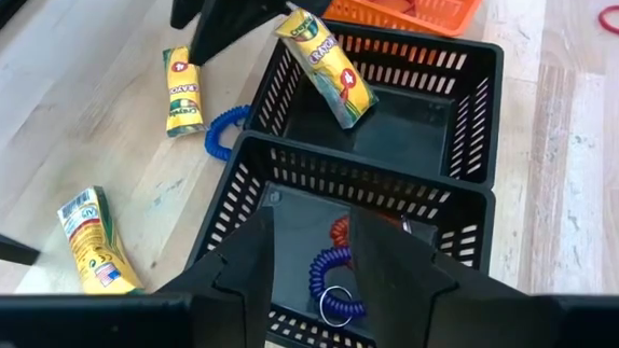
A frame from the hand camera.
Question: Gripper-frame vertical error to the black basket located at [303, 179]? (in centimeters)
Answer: 4.4 down

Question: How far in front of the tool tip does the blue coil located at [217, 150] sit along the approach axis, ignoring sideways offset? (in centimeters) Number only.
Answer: 17.1

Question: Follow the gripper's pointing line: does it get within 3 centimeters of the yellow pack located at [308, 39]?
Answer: No

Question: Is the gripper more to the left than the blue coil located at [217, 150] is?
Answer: No

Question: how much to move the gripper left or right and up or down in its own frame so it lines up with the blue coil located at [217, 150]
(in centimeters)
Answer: 5.9 left, 3.5 down

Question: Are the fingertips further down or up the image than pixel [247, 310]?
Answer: Up

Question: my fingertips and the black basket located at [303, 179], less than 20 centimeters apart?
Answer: Yes

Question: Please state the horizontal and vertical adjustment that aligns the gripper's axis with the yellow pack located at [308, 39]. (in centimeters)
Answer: 1.2 right, 5.0 up

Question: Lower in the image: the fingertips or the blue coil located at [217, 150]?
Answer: The fingertips

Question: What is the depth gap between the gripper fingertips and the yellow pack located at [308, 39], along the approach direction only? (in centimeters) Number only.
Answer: 16.4

